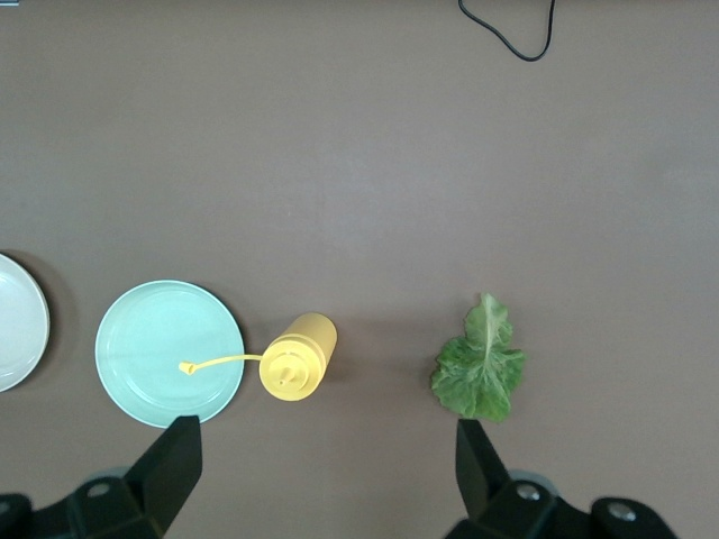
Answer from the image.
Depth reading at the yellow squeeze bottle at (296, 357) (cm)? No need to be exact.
Roughly 41 cm.

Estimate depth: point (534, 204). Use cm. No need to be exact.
Roughly 57 cm.

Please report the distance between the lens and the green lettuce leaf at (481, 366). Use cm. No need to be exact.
Roughly 56 cm.

